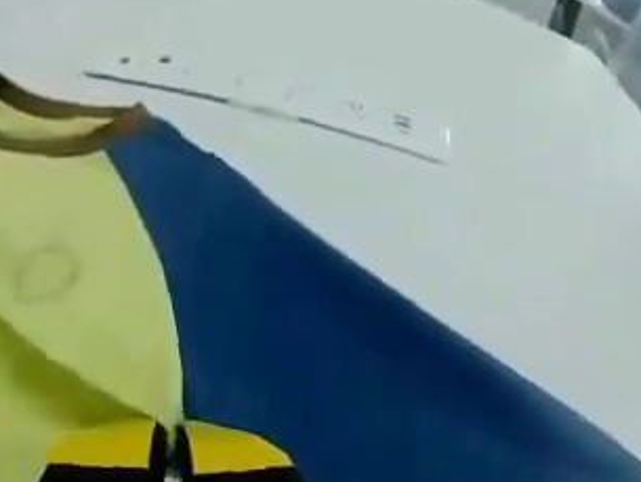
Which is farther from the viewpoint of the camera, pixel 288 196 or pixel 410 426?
pixel 288 196

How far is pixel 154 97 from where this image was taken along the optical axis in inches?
11.54

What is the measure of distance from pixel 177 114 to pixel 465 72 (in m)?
0.322

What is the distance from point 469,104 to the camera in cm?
39.5

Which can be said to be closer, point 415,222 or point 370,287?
point 370,287

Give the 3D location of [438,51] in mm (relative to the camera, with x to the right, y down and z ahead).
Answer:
(148, -208, 471)

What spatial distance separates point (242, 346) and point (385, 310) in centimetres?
6.9

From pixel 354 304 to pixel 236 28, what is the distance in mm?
321

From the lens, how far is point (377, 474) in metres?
0.160

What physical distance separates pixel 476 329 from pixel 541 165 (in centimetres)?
20.4

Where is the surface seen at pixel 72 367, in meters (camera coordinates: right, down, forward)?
(-0.091, 0.050, 0.145)

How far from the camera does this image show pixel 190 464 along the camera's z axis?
0.086 metres

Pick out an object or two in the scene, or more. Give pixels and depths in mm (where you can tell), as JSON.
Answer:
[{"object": "white table", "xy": [518, 163], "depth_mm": 347}, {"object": "brown collar", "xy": [45, 121], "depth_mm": 246}, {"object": "thin clear template sheet", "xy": [286, 99]}, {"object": "blue sleeve", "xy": [370, 352], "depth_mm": 193}]

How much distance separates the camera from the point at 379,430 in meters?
0.172

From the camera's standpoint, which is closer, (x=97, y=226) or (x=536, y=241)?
(x=97, y=226)

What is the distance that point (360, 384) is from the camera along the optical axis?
18.3 centimetres

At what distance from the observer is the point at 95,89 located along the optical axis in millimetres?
288

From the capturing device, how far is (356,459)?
16.2cm
